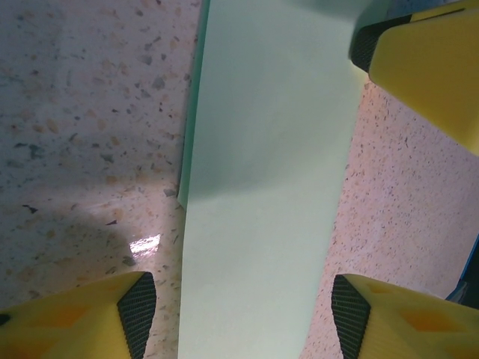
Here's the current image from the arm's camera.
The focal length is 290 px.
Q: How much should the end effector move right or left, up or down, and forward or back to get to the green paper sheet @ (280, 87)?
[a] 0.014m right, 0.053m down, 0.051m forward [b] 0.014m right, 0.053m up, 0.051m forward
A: b
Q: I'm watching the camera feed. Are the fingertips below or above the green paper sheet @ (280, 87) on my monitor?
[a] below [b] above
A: a
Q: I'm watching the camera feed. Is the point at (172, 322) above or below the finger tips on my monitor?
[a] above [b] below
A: b
